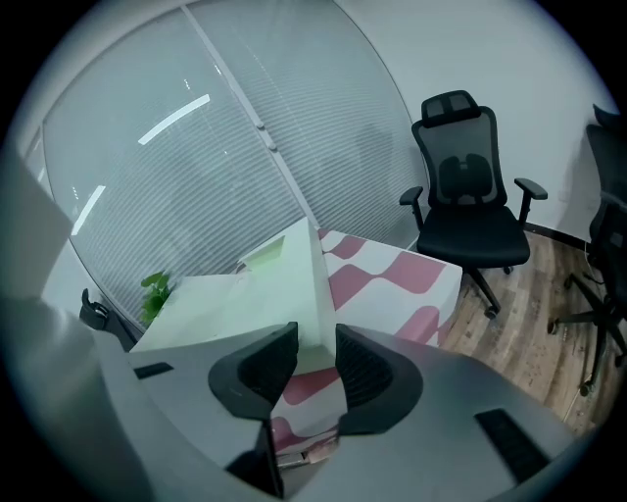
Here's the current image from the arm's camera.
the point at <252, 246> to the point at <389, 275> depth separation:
44 cm.
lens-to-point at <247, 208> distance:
58 cm.
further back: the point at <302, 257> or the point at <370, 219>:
The point at <370, 219>.
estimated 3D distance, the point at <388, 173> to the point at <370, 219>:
33 cm.
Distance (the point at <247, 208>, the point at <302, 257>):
51 cm.
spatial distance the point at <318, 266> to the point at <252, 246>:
51 cm.
